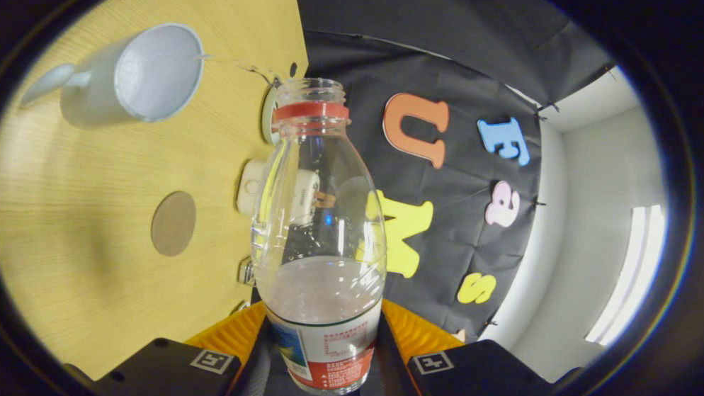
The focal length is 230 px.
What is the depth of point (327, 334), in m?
0.089
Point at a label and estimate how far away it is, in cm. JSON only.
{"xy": [326, 350], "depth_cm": 9.2}
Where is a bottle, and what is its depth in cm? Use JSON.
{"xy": [319, 246], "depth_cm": 8.7}
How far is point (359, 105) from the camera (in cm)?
80.2
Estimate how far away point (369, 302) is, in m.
0.095
